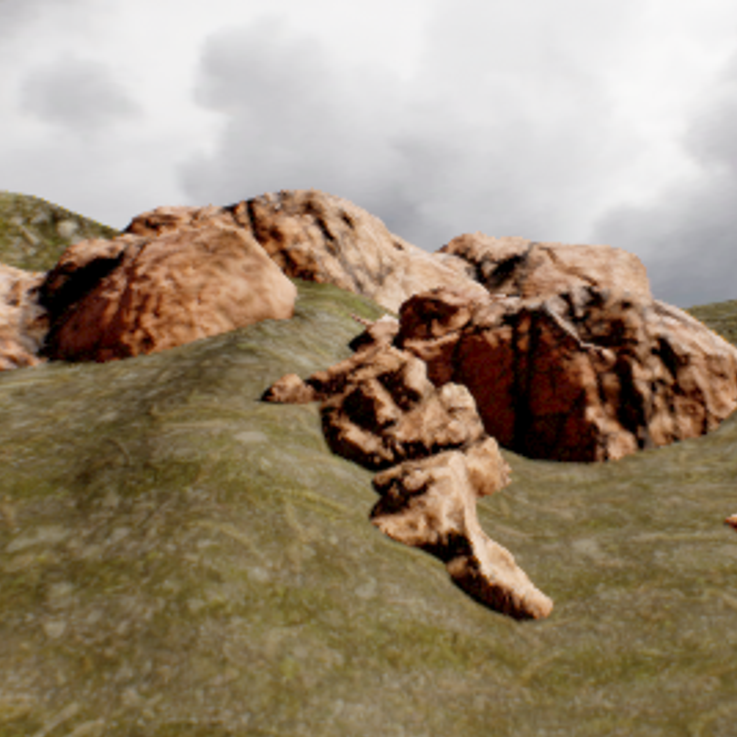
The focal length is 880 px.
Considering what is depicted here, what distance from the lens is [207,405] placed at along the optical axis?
956 inches

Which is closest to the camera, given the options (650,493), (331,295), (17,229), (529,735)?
(529,735)

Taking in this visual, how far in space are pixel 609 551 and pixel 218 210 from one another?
45927mm

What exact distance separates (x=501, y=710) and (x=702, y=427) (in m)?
16.0

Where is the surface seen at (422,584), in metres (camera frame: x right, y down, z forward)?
(1.16, 4.05, 17.54)

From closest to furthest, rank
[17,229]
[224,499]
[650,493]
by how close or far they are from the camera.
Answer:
[224,499], [650,493], [17,229]

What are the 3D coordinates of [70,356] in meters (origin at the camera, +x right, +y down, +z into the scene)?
(-10.61, -0.67, 34.14)

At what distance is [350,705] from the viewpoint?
14292 millimetres

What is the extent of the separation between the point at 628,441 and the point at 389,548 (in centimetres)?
1090

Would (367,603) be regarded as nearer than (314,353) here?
Yes

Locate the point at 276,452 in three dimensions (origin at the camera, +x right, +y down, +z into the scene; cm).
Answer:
(-198, 184, 2135)

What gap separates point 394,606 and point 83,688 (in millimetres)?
5176

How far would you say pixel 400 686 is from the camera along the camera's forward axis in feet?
48.5

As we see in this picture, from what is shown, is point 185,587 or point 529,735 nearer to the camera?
point 529,735

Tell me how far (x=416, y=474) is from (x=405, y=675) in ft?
19.0

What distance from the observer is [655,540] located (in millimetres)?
19694

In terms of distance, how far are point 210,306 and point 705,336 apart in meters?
17.9

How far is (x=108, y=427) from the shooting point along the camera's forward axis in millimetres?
24083

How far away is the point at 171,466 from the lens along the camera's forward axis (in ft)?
68.0

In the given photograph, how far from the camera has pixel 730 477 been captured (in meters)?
23.3

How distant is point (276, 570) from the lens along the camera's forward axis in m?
17.3

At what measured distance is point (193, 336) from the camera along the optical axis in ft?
108

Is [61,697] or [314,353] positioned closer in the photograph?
[61,697]
